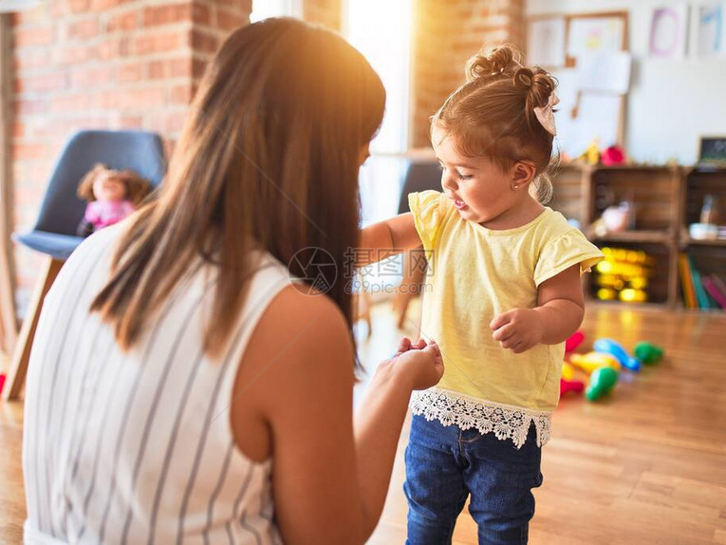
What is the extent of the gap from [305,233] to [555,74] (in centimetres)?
431

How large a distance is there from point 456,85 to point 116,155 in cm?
287

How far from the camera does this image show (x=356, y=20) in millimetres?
3740

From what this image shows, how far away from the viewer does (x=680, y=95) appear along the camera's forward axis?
169 inches

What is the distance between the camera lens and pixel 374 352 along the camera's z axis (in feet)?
8.63

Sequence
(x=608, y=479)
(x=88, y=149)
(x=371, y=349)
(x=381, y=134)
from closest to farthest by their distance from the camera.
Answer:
(x=608, y=479), (x=88, y=149), (x=371, y=349), (x=381, y=134)

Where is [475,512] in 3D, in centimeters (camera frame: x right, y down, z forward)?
(16, 33, 98)

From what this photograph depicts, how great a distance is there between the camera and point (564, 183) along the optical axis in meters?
4.56

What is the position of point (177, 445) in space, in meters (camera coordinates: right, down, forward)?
(-0.14, 0.13, 0.54)

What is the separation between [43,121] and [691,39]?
3.67 meters

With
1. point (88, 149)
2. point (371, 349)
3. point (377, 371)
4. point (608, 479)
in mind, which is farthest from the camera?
point (371, 349)

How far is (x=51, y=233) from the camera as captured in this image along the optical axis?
2199mm

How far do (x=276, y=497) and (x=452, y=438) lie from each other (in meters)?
0.45

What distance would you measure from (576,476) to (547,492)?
0.42ft

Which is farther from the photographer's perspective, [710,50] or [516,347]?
[710,50]

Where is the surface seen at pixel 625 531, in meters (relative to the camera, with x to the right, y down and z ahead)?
(0.50, 0.49, 1.33)

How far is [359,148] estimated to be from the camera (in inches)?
24.7

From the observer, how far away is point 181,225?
0.57m

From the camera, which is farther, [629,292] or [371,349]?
[629,292]

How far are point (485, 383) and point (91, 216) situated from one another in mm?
1615

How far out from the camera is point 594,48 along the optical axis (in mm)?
4477

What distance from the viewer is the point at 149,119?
2511mm

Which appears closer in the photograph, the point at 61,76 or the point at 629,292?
the point at 61,76
